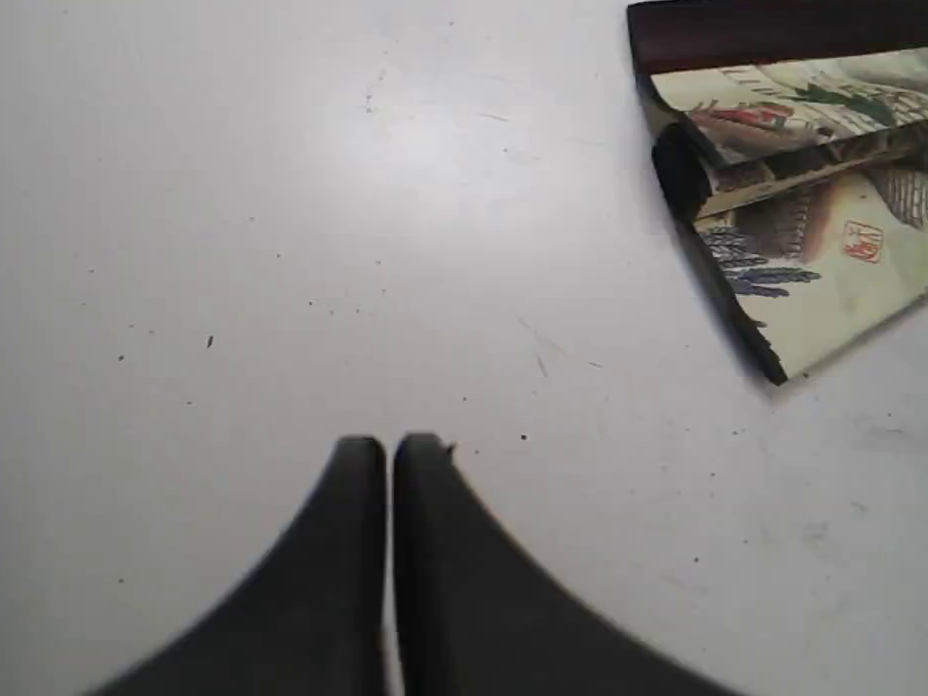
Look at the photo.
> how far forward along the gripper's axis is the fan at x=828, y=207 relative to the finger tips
19.4 centimeters.
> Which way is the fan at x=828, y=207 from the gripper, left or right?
Right.
